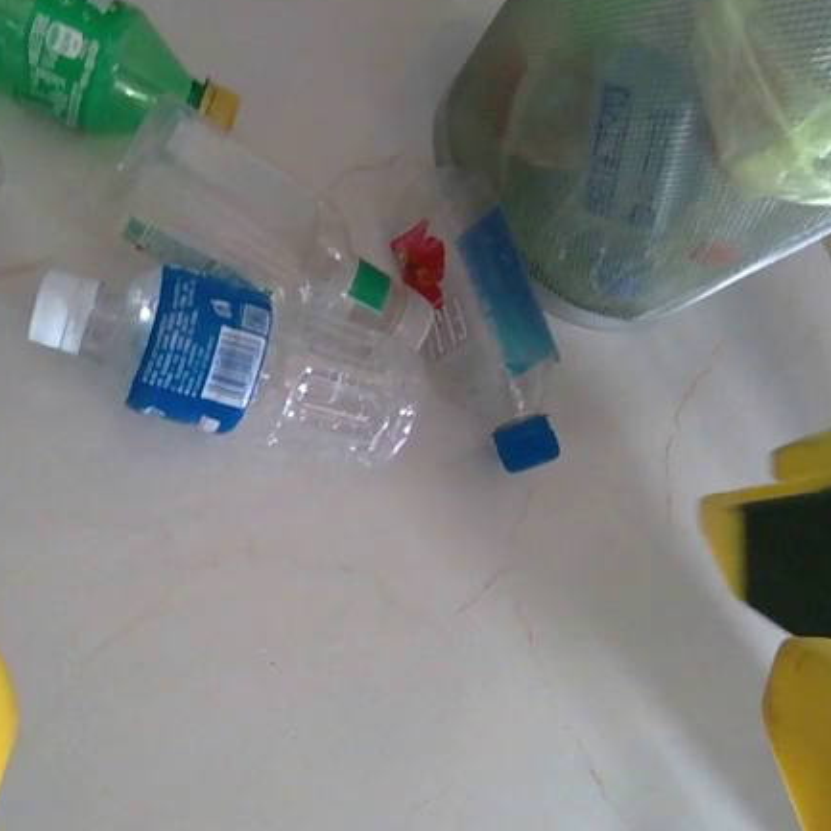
Would you need to subtract from the green bottle seen at 31,27's x-coordinate to reach the centre's x? Answer in JSON.
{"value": "no"}

If only the left half of the picture were kept, would the part of the bin seen at 664,248 be cropped out? Answer in JSON.
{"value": "yes"}

If the blue-labelled bottle seen at 221,354 were pulled directly toward the green bottle seen at 31,27, would it move to the left or right in the image? Answer in JSON.
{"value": "left"}

In an image editor, if I drag the gripper horizontally until it overlaps the blue-labelled bottle seen at 221,354, which direction, left or right, do I drag? Answer in JSON.
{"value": "left"}

